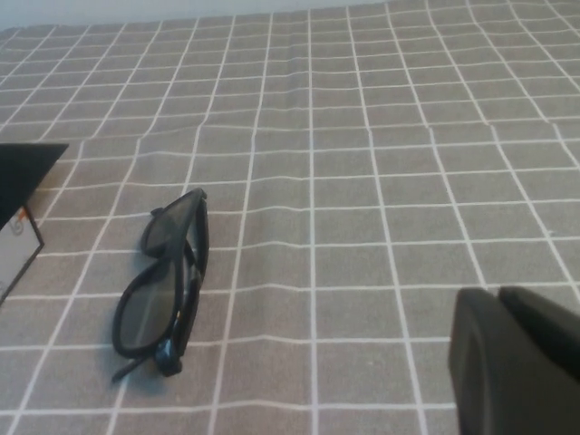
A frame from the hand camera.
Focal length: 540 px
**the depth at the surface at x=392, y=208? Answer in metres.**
0.382 m

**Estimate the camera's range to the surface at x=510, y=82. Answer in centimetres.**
53.2 cm

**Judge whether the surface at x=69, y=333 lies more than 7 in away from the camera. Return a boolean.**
True

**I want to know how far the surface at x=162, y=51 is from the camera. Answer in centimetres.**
65.8 cm

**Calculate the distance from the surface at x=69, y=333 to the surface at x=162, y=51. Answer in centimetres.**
44.2 cm

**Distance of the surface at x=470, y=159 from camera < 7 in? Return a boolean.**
False

